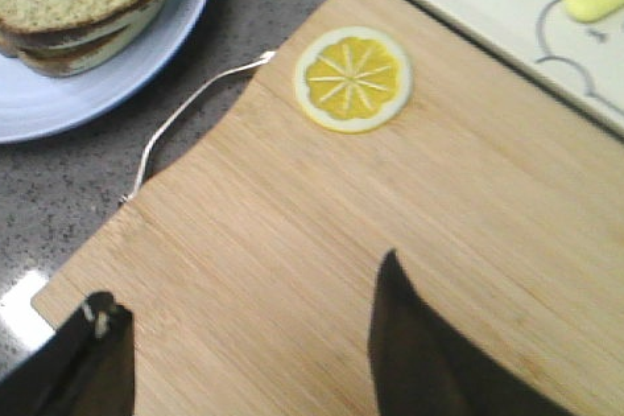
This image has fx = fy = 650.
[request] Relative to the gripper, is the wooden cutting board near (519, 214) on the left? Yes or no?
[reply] No
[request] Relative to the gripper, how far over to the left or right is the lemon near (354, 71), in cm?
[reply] right: 5.5
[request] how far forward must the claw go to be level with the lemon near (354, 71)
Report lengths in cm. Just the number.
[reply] 22.2
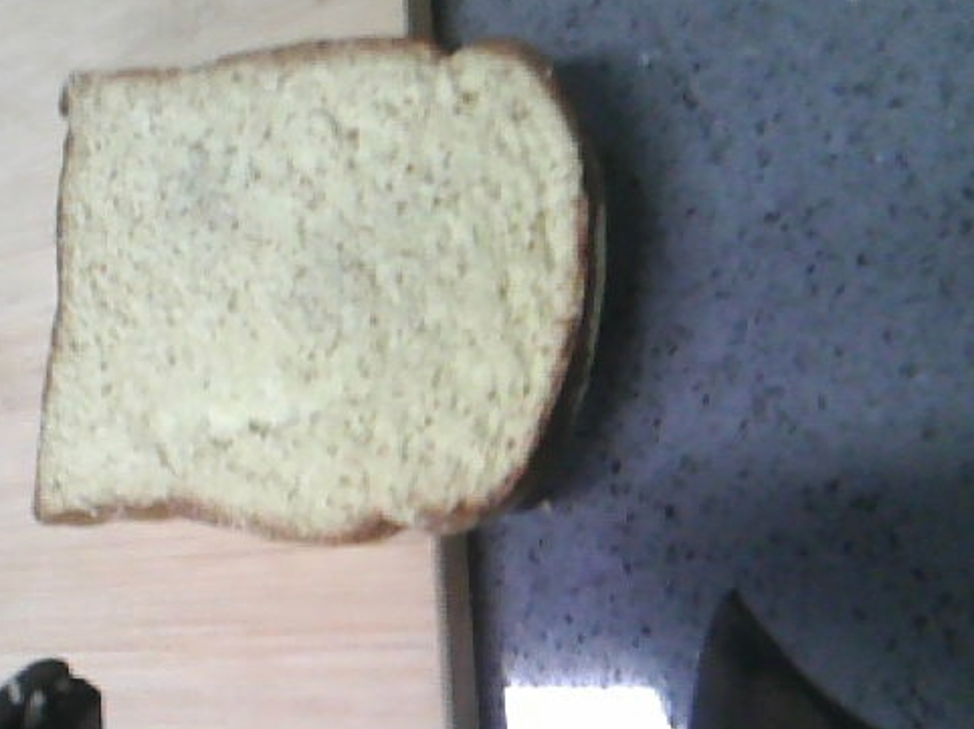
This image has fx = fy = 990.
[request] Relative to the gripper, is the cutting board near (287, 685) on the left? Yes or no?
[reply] Yes
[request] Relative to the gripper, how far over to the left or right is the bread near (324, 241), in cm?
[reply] left: 1.4
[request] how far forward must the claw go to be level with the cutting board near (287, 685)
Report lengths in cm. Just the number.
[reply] 10.7
